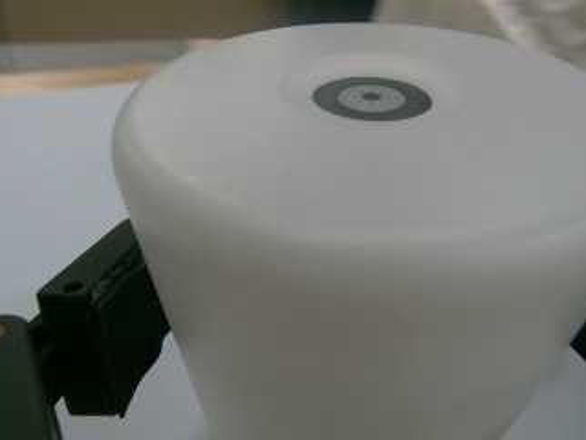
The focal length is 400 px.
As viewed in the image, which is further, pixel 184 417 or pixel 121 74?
pixel 121 74

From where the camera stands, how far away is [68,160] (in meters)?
0.265

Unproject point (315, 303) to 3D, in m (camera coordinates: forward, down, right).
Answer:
(0.046, 0.010, 0.003)

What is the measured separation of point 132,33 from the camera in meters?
1.316

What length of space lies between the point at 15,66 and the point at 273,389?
159.3cm

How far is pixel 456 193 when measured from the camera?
0.048m

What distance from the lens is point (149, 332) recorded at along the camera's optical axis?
0.266ft

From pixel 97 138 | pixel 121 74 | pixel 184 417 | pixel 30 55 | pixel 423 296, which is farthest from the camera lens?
pixel 30 55

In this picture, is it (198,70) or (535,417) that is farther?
(535,417)

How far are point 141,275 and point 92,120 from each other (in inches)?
10.97

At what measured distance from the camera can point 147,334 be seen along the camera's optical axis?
0.081 metres

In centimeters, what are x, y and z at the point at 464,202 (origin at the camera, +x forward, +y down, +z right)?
(4.7, -0.2, 2.1)

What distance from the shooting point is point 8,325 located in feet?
0.219

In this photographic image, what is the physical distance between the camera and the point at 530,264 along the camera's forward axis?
0.044 m

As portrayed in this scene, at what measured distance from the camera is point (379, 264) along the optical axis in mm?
43

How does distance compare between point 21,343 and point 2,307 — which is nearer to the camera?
point 21,343

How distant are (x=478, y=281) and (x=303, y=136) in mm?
30

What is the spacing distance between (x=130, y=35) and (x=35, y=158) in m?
1.251

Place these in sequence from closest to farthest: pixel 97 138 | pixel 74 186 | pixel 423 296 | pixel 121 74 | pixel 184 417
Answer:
pixel 423 296 < pixel 184 417 < pixel 74 186 < pixel 97 138 < pixel 121 74

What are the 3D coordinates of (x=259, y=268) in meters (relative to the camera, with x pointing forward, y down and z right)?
(0.047, 0.006, -0.004)

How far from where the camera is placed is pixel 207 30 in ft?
4.481

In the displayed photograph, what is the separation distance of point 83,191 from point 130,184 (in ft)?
0.695
